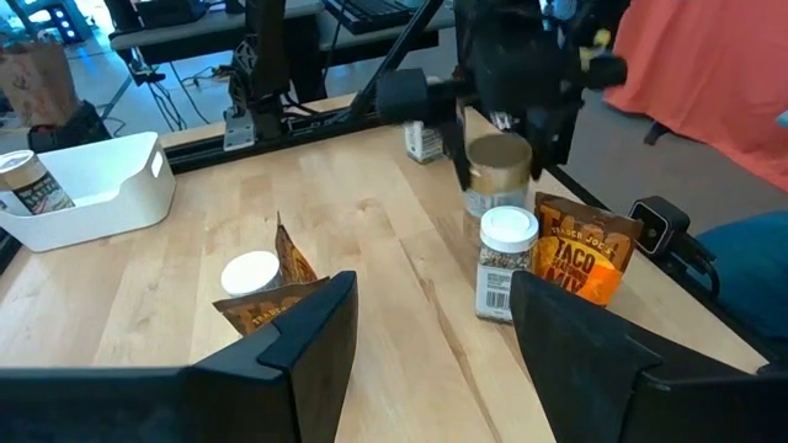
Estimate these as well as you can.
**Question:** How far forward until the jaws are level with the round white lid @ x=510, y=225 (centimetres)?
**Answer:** 19.6 cm.

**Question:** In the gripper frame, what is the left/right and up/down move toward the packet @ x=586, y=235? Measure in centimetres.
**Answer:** 13.4 cm to the right, then 5.5 cm down.

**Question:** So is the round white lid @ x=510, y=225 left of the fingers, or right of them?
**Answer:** Right.

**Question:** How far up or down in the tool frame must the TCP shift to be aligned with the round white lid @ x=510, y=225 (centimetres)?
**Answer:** 5.1 cm down.

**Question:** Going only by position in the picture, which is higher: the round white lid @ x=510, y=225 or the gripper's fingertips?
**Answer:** The round white lid @ x=510, y=225.

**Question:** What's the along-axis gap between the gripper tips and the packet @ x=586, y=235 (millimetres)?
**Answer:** 186 mm.

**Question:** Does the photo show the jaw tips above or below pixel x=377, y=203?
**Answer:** Below.

